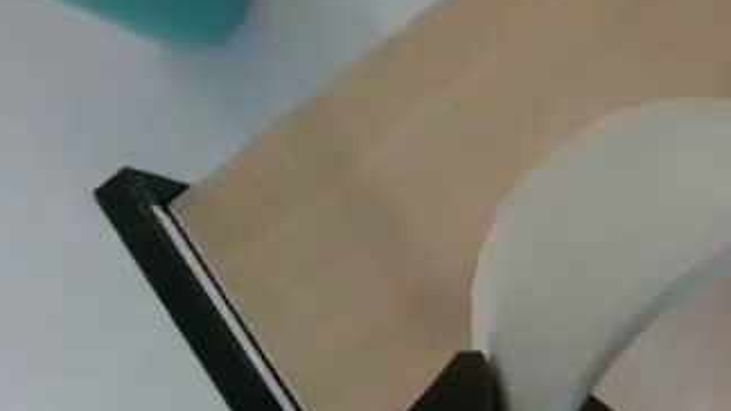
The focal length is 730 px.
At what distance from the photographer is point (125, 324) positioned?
384 mm

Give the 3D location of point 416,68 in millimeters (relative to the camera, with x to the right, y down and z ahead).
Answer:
(15, -39, 212)

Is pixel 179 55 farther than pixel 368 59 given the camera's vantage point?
Yes

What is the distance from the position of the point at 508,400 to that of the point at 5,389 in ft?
1.245

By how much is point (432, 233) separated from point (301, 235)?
3.8cm

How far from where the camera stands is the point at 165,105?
390 millimetres

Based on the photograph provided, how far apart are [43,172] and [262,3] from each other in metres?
0.146

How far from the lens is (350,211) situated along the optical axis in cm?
21.1

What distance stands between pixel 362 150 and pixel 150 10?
0.164 meters

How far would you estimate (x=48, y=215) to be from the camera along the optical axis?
0.400m

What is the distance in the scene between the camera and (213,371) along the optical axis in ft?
0.585

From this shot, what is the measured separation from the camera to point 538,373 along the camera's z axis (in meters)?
0.082

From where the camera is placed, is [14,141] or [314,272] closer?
[314,272]

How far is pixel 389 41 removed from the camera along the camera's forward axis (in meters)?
0.215

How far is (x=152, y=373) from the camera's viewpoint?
0.379 m

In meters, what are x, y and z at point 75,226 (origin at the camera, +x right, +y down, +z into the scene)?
(-0.150, 0.012, 0.395)

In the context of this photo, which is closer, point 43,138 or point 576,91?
point 576,91

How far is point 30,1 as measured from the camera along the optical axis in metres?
0.413

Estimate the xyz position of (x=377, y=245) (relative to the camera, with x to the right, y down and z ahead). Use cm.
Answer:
(0.4, 1.1, 20.8)

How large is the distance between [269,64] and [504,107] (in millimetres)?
199

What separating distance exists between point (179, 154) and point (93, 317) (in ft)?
0.314
